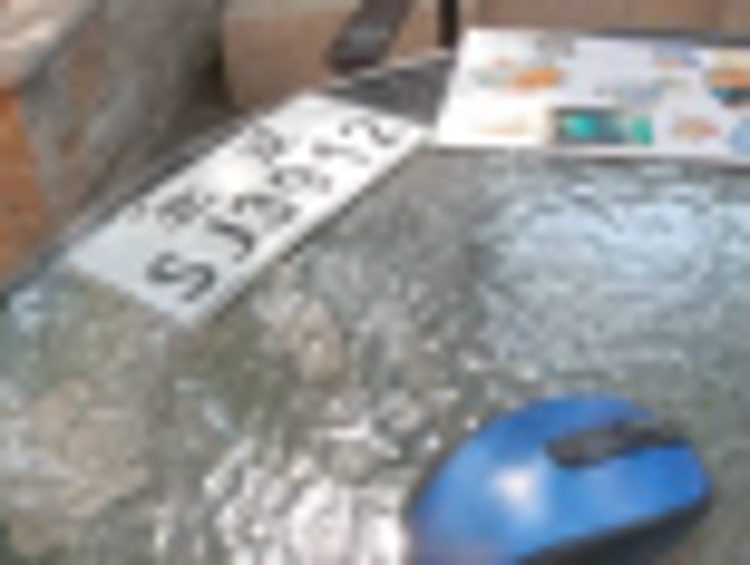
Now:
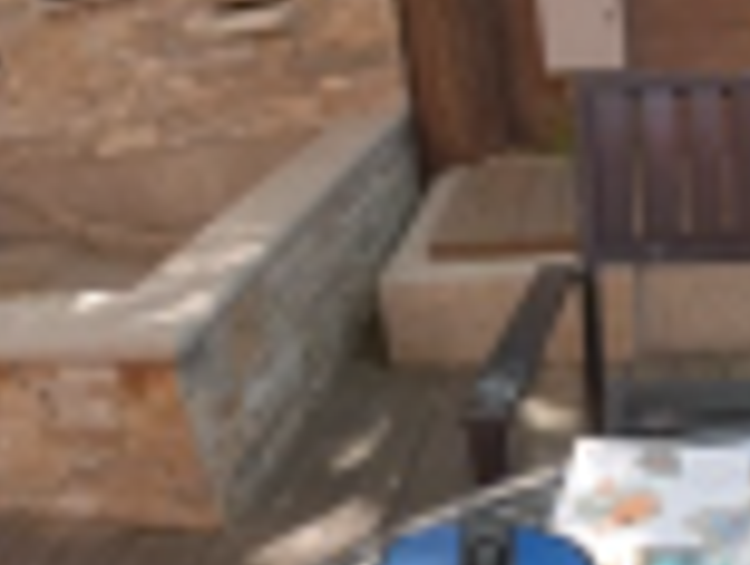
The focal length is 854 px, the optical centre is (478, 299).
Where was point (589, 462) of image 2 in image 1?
[481, 45]
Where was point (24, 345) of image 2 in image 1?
out of view
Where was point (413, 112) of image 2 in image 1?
out of view
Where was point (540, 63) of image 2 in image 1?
out of view
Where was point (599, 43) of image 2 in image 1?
out of view
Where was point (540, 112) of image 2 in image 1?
out of view
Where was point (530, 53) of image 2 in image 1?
out of view
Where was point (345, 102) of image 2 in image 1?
out of view
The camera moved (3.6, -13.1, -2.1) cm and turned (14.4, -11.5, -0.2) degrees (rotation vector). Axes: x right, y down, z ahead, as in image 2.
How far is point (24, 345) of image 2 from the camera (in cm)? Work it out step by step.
In image 1: out of view, so can't triangulate
Estimated depth ~ 156.3 cm
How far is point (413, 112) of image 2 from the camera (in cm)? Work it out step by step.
In image 1: out of view, so can't triangulate
Estimated depth ~ 312.6 cm
